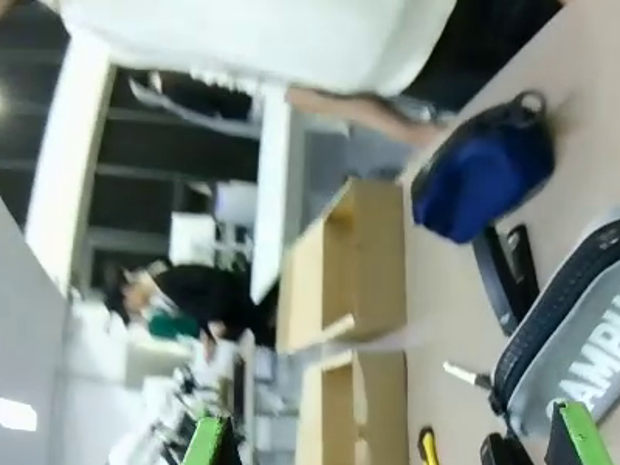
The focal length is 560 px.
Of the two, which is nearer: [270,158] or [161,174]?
[270,158]

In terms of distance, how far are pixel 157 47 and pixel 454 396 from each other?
0.617m

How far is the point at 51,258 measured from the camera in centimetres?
564.6

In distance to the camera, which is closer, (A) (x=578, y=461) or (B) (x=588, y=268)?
(A) (x=578, y=461)

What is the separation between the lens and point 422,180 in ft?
2.078

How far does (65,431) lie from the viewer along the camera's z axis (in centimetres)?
548.5

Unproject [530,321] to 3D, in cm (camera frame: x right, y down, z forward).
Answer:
(16.5, 6.5, 39.8)

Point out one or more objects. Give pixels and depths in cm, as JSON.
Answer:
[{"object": "grey pouch", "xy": [608, 313], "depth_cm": 37.9}]

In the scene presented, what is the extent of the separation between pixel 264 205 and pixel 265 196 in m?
0.041

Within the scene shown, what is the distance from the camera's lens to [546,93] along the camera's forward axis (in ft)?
1.844

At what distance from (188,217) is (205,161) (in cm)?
108.4

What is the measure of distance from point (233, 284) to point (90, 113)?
4.357 m

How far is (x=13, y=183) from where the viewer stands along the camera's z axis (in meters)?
5.615

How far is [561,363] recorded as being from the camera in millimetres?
405

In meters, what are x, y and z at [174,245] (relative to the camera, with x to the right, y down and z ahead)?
(-1.387, 0.121, 5.683)

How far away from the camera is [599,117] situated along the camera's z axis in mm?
476

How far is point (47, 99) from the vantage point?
5.972m

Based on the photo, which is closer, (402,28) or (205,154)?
(402,28)
